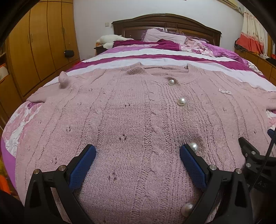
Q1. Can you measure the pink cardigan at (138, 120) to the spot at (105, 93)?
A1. 84mm.

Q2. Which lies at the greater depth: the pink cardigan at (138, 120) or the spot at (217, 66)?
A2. The spot at (217, 66).

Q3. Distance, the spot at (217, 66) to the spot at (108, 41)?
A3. 1712mm.

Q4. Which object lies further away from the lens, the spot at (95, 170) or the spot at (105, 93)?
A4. The spot at (105, 93).

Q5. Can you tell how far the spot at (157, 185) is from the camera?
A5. 75mm.

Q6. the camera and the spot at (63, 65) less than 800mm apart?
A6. No.

